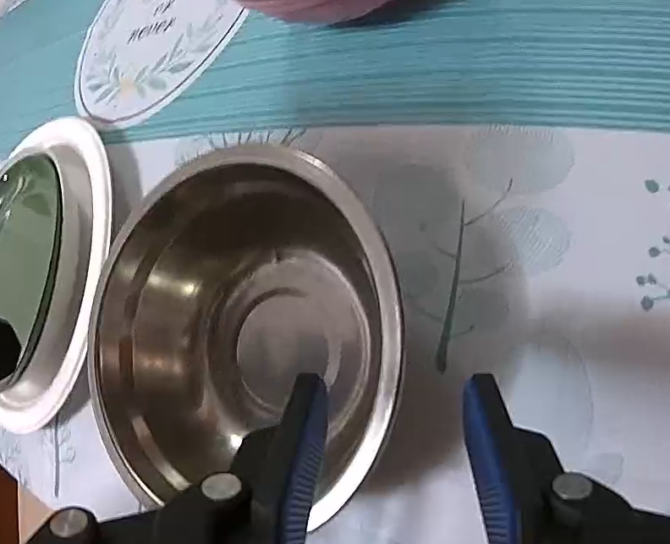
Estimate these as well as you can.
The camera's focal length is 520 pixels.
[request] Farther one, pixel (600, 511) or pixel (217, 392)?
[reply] Pixel (217, 392) is the farther one.
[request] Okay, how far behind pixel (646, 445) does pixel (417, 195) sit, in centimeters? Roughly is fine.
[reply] Just about 6 cm.
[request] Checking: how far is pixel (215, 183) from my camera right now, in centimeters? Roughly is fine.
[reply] About 21 cm from the camera.
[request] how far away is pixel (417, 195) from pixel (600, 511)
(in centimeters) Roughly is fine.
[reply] The distance is about 16 cm.
